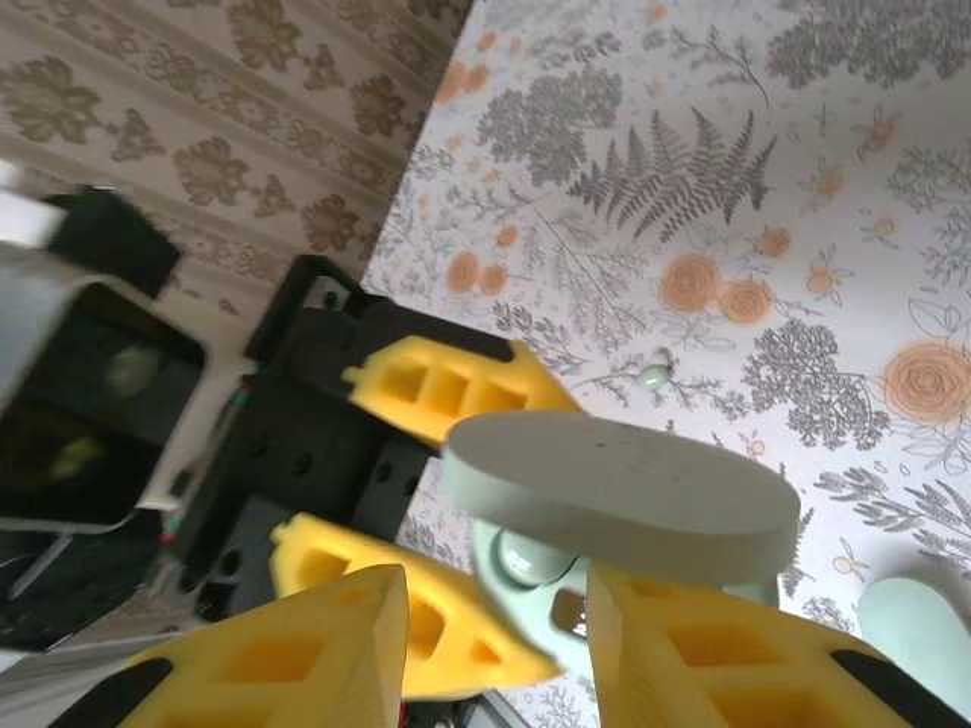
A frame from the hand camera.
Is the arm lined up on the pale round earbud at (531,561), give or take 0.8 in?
yes
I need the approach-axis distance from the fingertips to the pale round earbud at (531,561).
14 mm
